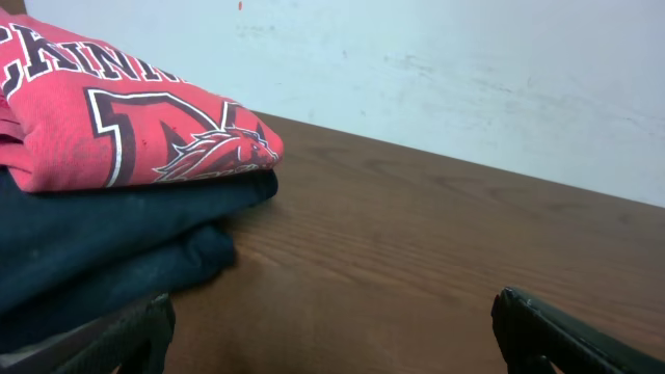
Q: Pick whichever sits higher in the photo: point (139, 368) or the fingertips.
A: In the photo, the fingertips appear higher than point (139, 368).
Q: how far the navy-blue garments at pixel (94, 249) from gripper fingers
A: Something like 16 centimetres.
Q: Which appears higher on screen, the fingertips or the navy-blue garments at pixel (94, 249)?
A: The navy-blue garments at pixel (94, 249) is higher in the picture.
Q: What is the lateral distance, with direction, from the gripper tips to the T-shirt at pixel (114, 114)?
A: 12 centimetres to the left to line up with the T-shirt at pixel (114, 114).
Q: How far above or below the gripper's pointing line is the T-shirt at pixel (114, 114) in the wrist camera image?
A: That's 3 centimetres up, gripper frame.
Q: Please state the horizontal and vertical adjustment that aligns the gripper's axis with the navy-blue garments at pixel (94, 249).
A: To line the gripper up with the navy-blue garments at pixel (94, 249) in its own frame, it should move 13 centimetres to the left and 4 centimetres down.
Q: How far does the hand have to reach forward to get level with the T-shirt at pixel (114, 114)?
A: Approximately 11 centimetres.
